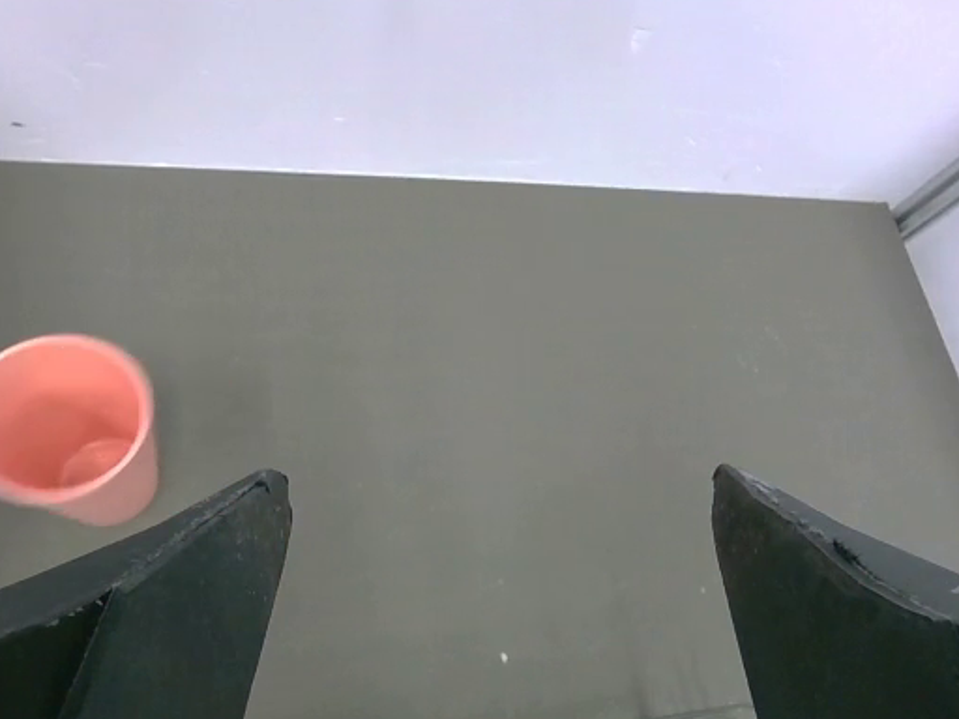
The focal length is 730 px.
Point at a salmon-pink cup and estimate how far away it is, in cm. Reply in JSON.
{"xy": [53, 420], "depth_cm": 42.6}
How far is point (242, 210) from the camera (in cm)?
58.0
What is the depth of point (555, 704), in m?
0.503
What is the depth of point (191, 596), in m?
0.104
